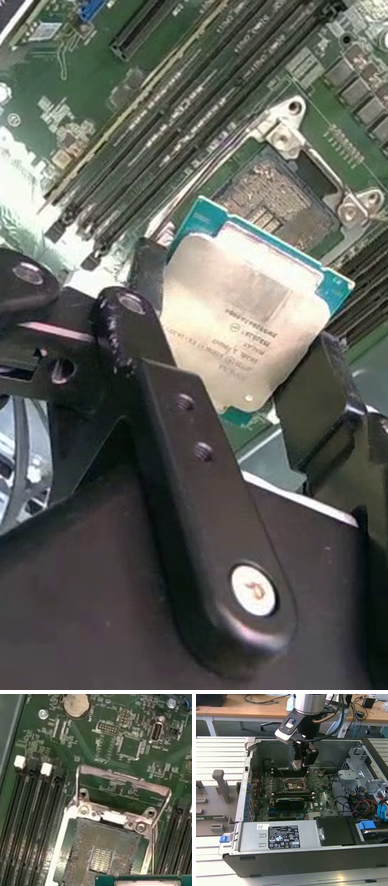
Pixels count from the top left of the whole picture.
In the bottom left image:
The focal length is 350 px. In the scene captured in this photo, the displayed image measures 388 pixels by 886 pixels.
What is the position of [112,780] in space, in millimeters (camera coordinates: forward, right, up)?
(279, 14, 8)

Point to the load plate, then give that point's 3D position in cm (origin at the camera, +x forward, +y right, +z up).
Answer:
(115,795), at (28.0, 1.6, -0.4)

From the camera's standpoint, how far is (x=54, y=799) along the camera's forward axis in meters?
0.280

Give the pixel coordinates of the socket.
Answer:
(102,857)

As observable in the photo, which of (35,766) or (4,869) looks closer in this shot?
(35,766)

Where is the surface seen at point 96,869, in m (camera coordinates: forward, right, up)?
(0.281, 0.000, -0.063)

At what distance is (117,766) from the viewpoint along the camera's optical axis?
27.9cm

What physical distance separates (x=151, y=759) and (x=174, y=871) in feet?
0.300

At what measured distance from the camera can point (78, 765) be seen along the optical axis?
0.922 feet

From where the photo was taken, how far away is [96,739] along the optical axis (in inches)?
10.98

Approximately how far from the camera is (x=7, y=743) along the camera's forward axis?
0.278 m

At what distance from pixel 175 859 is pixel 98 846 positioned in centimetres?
6.2

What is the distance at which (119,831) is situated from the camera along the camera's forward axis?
277mm

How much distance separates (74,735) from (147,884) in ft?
0.530

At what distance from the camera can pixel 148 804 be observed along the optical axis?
0.278 meters

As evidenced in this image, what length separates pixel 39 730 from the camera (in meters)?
0.282

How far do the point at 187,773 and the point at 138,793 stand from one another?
0.141ft
